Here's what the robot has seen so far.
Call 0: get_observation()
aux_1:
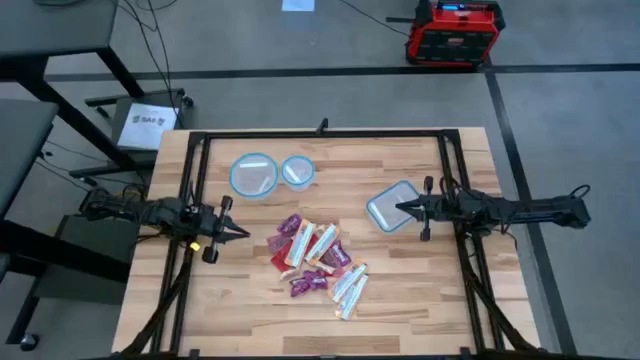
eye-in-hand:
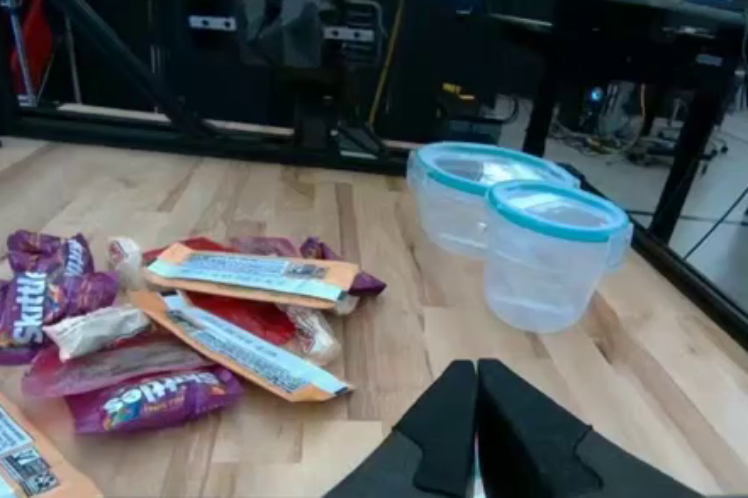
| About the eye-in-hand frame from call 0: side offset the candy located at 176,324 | 166mm to the left. |
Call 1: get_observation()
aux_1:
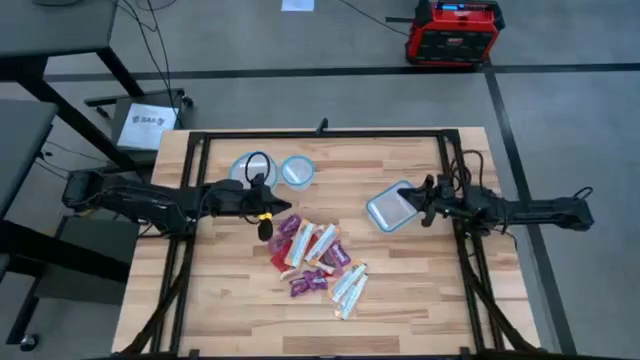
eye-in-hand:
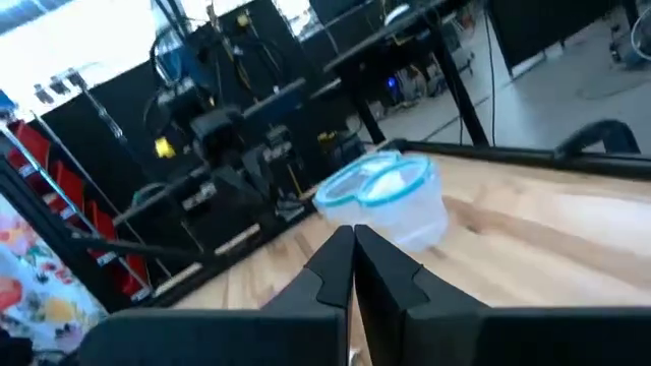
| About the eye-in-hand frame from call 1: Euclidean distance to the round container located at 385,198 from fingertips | 287mm. |
